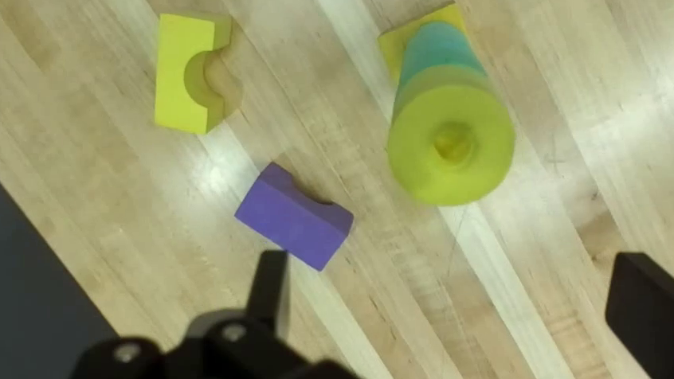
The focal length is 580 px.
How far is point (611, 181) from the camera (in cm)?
40.8
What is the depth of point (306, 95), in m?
0.418
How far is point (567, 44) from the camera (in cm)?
38.0
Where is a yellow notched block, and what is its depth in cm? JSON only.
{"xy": [193, 33], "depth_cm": 37.6}
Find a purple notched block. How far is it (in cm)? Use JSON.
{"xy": [306, 224], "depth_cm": 41.2}
